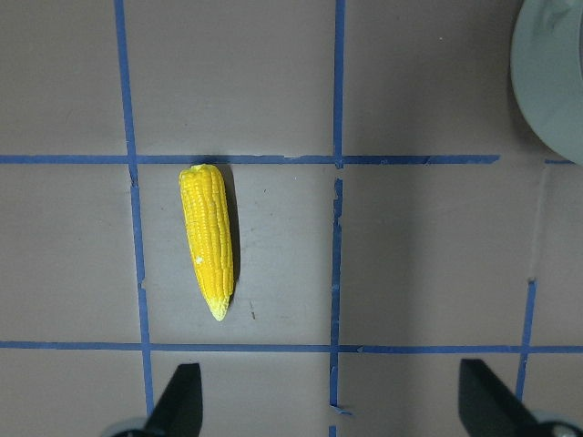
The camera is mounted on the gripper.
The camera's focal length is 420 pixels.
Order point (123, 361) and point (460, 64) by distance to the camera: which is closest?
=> point (460, 64)
